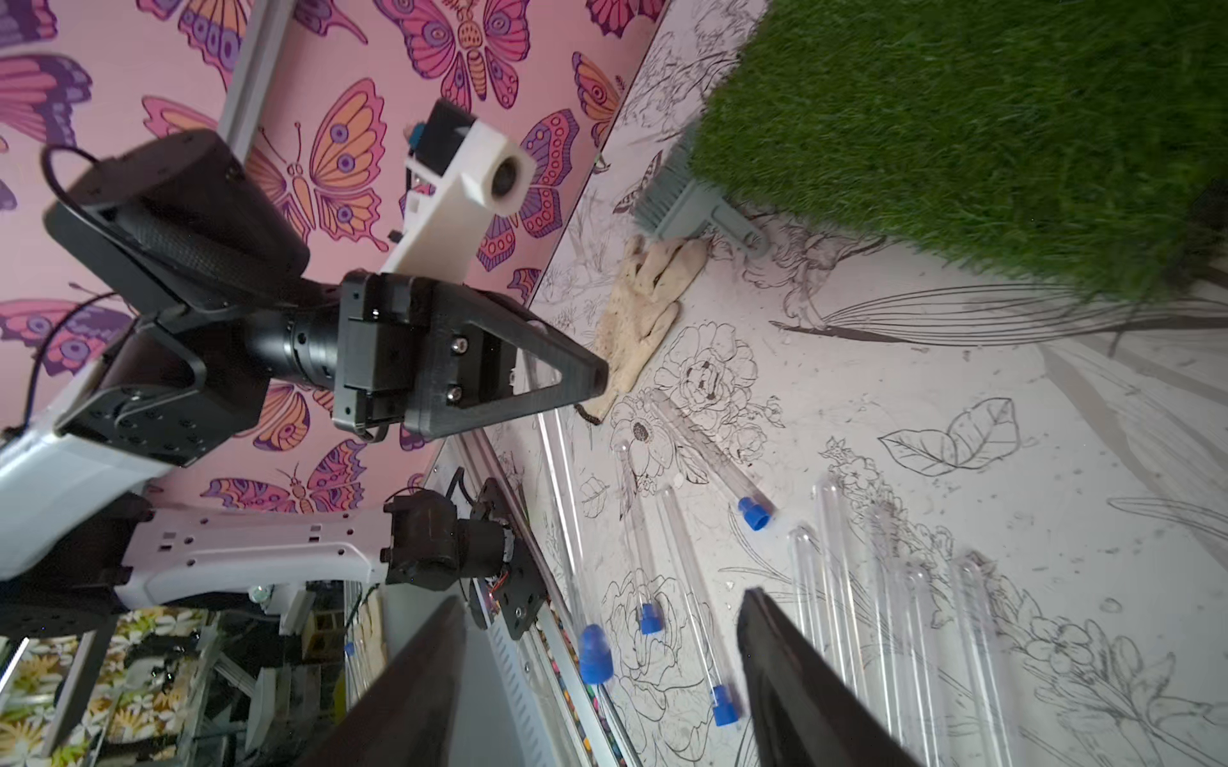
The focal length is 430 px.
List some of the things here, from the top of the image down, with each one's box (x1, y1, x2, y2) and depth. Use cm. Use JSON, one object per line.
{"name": "green artificial grass mat", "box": [691, 0, 1228, 299], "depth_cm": 21.2}
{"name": "gray brush", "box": [633, 121, 769, 257], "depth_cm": 46.7}
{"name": "beige work glove", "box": [581, 235, 709, 422], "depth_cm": 46.0}
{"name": "clear plastic test tube", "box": [649, 389, 774, 531], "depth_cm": 31.6}
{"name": "clear plastic test tube", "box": [614, 441, 663, 635], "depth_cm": 40.8}
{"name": "clear plastic test tube", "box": [812, 474, 867, 703], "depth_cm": 25.7}
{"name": "clear plastic test tube", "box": [659, 487, 739, 726], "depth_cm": 32.2}
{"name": "clear plastic test tube", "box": [867, 504, 917, 745], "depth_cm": 25.2}
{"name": "clear plastic test tube", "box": [789, 525, 828, 655], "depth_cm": 28.4}
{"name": "clear plastic test tube", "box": [951, 554, 1019, 767], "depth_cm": 21.5}
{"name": "clear plastic test tube", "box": [903, 562, 947, 767], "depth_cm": 22.2}

